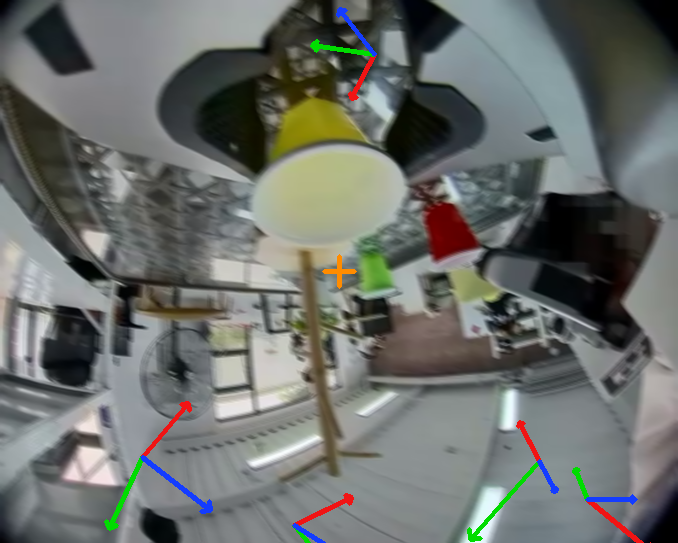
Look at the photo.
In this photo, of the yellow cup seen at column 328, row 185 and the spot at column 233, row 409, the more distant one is the spot at column 233, row 409.
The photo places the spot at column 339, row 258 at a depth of 0.32 meters.
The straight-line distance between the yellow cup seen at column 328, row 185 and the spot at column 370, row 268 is 0.27 meters.
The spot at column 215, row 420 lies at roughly 2.51 meters from the camera.
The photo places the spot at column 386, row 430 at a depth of 2.77 meters.
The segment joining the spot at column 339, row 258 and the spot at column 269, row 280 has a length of 0.21 meters.
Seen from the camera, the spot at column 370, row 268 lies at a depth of 0.34 meters.
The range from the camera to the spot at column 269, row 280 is 0.43 meters.
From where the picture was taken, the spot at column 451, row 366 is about 3.97 meters away.
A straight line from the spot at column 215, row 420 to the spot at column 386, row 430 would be 3.32 meters long.
